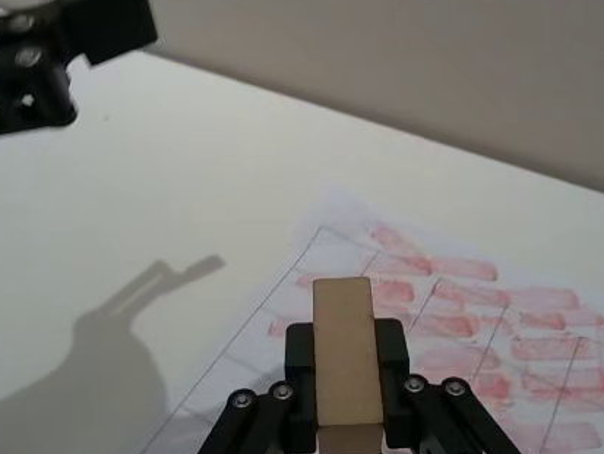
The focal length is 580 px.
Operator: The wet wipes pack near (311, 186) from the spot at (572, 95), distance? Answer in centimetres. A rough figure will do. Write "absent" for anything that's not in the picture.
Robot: absent
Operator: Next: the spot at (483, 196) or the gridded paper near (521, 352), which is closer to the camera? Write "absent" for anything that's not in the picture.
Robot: gridded paper near (521, 352)
